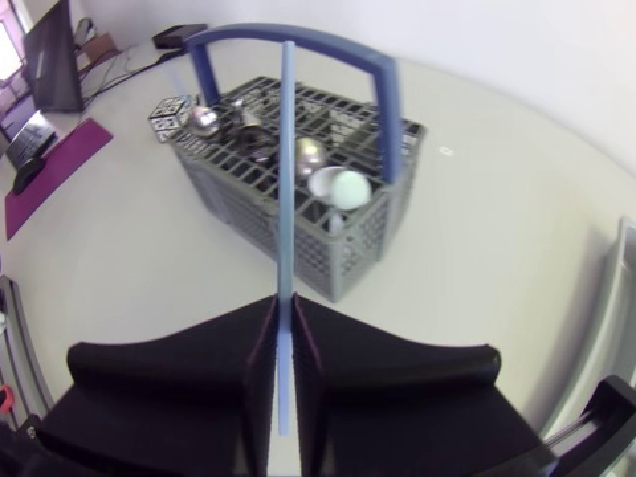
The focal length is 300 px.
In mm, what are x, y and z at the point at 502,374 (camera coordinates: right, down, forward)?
(180, 131, 229)

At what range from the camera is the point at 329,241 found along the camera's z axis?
0.624ft

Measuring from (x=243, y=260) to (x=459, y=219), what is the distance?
25.4 cm

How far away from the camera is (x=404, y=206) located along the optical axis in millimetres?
301

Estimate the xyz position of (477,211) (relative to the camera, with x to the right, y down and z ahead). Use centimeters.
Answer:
(19.7, -3.1, 33.3)

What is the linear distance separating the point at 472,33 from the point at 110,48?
220.0 centimetres

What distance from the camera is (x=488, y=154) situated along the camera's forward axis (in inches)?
15.25

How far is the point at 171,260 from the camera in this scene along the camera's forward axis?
330 mm

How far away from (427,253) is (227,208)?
0.216 m

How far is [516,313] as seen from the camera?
0.853 ft

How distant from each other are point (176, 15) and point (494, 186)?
128.8cm

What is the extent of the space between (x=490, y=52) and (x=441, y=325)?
532 millimetres

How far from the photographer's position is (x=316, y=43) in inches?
6.17

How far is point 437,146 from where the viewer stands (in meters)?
0.402

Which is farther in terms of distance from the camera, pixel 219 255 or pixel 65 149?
pixel 65 149

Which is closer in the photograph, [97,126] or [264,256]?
[264,256]

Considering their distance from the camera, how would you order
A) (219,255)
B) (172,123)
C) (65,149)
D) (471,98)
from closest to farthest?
1. (219,255)
2. (172,123)
3. (471,98)
4. (65,149)

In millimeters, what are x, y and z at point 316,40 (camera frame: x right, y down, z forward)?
(1, -120, 156)

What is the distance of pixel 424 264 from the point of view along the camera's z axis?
0.996 feet

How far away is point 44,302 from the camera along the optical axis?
0.991 ft

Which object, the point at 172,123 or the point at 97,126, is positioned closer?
the point at 172,123

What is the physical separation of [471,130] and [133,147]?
604mm

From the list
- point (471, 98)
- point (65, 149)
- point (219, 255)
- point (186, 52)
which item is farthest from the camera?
point (186, 52)
